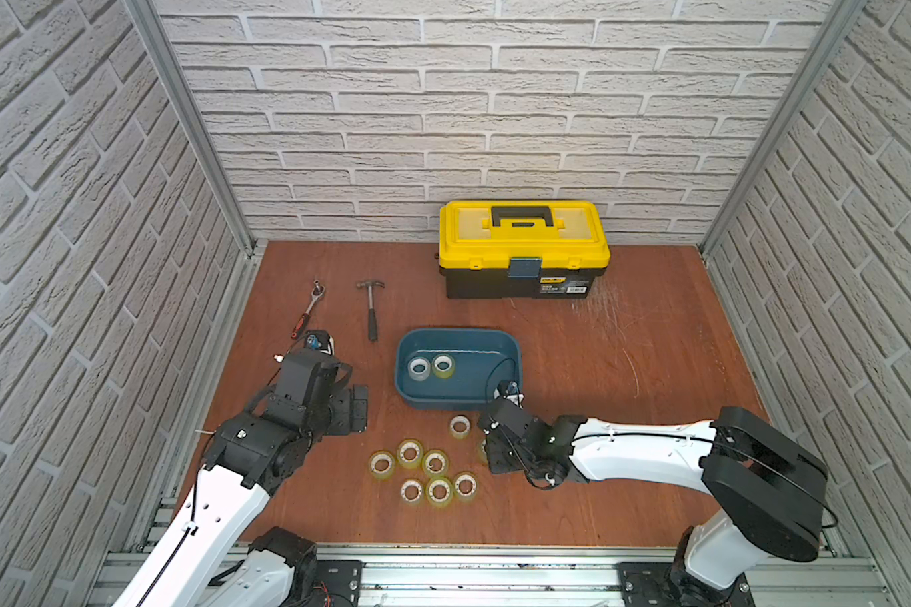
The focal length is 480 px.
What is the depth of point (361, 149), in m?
1.064
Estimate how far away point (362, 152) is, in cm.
106.7
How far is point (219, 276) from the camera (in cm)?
114.0
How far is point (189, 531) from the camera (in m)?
0.448
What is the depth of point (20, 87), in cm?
59.8
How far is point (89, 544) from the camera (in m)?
0.742
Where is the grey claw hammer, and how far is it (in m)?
(371, 285), 1.140 m
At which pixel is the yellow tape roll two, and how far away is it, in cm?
(381, 464), 87.4 cm
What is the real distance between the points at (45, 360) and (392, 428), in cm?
54.1
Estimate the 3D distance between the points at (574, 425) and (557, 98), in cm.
65.7
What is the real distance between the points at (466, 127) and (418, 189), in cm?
19.8
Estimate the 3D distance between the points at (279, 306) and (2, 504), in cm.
58.3
